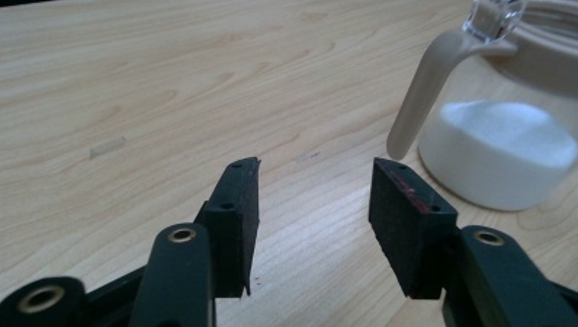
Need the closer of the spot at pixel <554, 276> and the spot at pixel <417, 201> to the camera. The spot at pixel <417, 201>, by the look of it.
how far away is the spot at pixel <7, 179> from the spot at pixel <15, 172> Estimated: 0.6 cm.
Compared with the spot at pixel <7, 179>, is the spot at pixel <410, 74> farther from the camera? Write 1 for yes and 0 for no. 1
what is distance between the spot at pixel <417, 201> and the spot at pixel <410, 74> approx 24.1 cm
